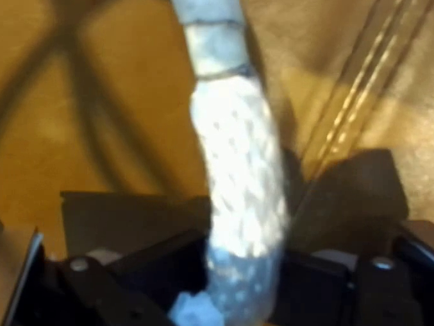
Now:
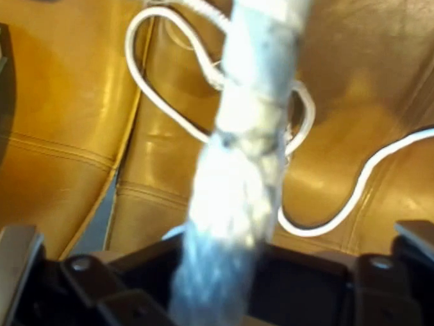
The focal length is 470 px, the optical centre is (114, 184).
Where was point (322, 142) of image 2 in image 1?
out of view
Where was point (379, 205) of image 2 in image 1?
out of view
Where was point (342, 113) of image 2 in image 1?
out of view
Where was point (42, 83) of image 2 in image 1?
out of view
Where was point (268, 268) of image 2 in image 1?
moved
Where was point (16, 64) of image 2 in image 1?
out of view
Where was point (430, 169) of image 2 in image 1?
out of view
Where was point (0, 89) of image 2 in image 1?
out of view
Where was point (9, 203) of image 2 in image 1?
out of view
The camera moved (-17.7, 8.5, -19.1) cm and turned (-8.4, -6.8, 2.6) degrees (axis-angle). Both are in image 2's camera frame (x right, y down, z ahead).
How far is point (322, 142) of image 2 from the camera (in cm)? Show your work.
Match in image 1: out of view, so can't triangulate
Depth ≈ 39.2 cm
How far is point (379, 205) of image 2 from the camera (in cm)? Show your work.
Match in image 1: out of view, so can't triangulate
Depth ≈ 40.6 cm
